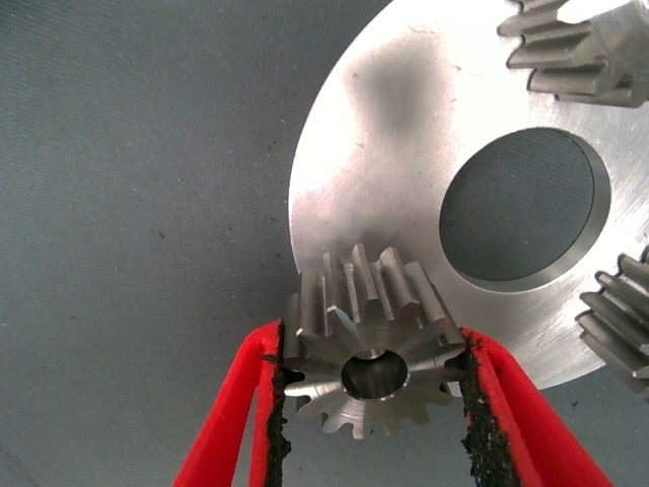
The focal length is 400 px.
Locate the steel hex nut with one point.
Not in view
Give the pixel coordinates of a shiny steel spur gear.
[356, 296]
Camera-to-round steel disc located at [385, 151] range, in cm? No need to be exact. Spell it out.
Eleven centimetres
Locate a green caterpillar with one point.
Green caterpillar not found
